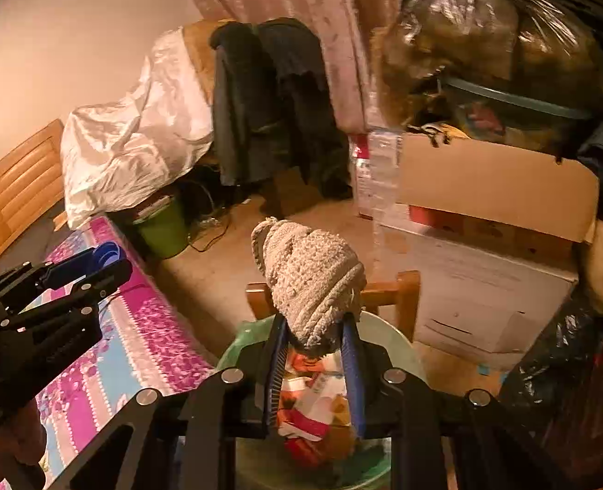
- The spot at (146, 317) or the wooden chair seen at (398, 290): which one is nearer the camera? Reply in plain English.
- The wooden chair seen at (398, 290).
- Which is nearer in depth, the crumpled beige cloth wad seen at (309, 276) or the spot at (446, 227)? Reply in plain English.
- The crumpled beige cloth wad seen at (309, 276), I think.
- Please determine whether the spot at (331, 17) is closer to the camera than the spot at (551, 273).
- No
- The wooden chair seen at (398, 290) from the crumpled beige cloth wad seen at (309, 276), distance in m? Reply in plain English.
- My estimate is 0.303 m.
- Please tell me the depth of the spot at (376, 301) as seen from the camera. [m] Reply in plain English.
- About 0.400 m from the camera.
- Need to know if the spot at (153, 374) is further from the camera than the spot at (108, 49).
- No
